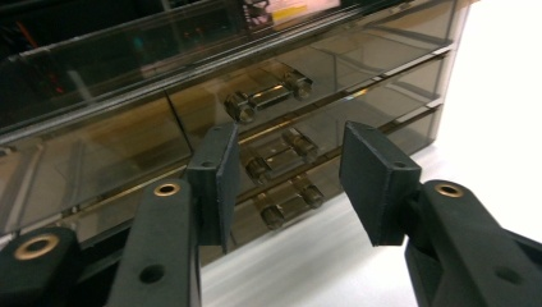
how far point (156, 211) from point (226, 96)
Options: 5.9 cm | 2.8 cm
5.9 cm
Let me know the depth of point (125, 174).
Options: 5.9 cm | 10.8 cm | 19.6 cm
10.8 cm
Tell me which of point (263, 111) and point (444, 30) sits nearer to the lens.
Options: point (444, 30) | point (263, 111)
point (263, 111)
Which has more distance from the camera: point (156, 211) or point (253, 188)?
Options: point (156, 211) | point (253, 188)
point (253, 188)
